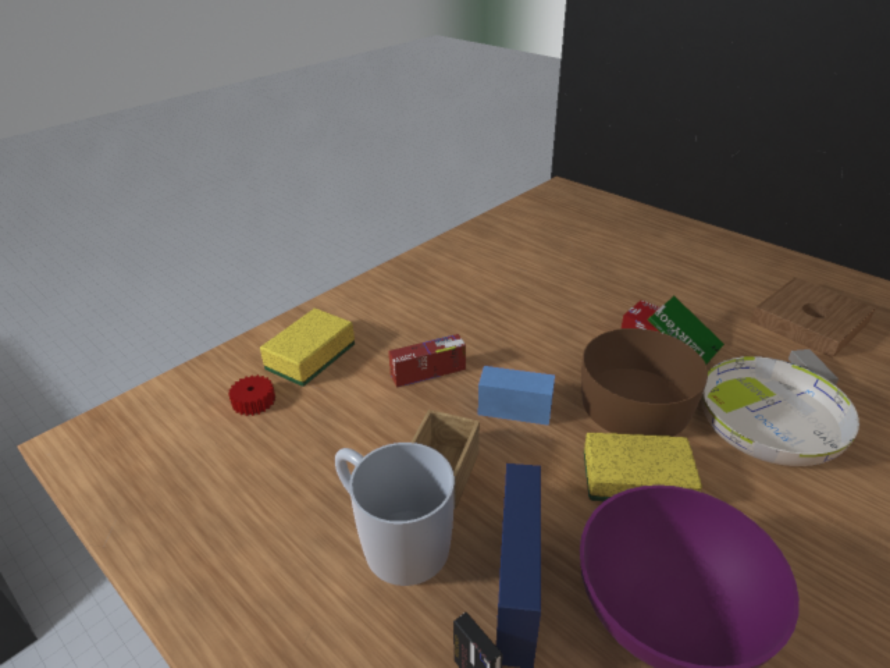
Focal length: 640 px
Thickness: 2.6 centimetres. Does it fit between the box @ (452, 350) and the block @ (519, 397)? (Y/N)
Y

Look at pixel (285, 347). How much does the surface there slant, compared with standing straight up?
about 90°

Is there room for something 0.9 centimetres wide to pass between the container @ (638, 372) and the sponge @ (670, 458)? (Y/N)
Y

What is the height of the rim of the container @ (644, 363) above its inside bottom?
about 5.1 centimetres

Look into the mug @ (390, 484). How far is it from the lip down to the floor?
about 7.7 centimetres

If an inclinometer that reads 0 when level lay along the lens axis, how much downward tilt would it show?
about 36°

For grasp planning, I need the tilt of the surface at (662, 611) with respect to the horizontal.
about 0°

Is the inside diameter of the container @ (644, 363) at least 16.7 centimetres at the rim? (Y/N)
N

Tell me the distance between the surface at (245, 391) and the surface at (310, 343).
about 8.7 centimetres

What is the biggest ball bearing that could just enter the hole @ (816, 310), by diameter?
about 3.1 centimetres

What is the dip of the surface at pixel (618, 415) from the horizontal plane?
about 85°

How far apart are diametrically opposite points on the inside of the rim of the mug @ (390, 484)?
about 7.4 centimetres

